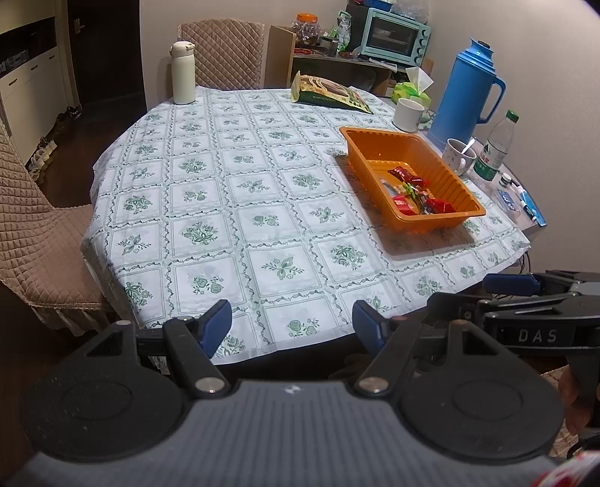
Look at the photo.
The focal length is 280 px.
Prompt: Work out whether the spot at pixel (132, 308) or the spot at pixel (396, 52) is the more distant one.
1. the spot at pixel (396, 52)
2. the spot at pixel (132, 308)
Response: 1.

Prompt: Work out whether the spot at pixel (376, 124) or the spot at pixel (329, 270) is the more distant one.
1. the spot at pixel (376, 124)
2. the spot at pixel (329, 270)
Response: 1.

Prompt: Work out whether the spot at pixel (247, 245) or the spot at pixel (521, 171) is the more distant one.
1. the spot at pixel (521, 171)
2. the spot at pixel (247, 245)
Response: 1.

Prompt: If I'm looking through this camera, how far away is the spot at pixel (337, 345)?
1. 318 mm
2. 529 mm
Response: 1.

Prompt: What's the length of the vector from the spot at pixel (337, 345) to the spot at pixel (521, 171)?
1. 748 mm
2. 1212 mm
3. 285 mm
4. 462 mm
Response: 2.

